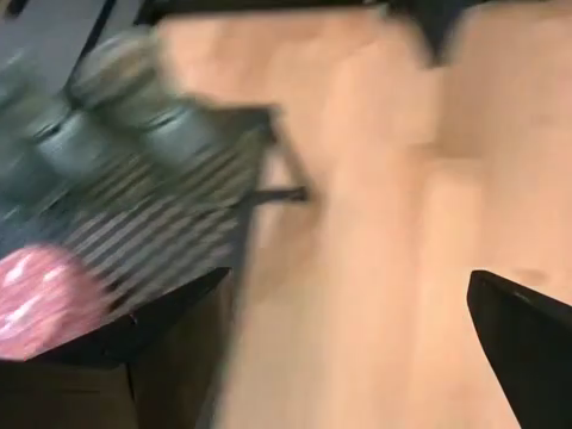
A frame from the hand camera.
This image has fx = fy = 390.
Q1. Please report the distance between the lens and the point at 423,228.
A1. 33.5 cm

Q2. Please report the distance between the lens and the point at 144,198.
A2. 25.8 cm

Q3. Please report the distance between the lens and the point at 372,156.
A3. 37.7 cm

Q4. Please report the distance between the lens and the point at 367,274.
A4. 33.3 cm

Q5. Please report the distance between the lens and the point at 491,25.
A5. 39.7 cm

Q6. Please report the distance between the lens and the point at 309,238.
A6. 36.2 cm

